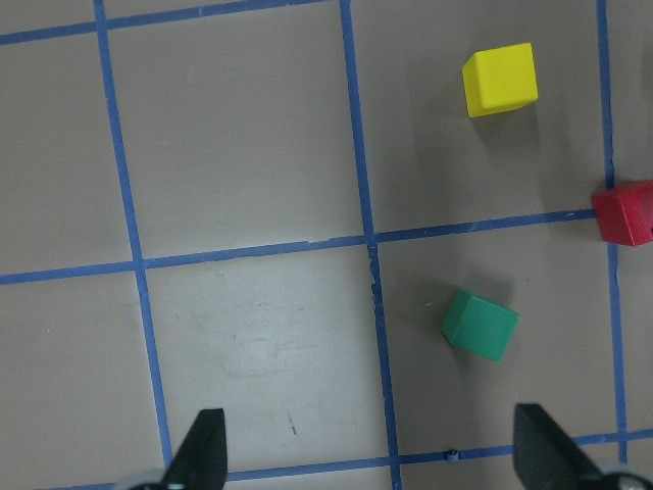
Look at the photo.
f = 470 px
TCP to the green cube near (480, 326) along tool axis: 27.5 centimetres
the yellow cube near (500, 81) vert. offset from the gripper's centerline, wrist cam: up 17.3 centimetres
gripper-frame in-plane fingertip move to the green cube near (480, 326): right 12.5 centimetres; down 4.7 centimetres
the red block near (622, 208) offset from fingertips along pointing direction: 27.6 centimetres
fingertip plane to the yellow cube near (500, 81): 27.9 centimetres
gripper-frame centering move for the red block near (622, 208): right 25.0 centimetres; up 6.1 centimetres
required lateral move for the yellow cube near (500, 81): right
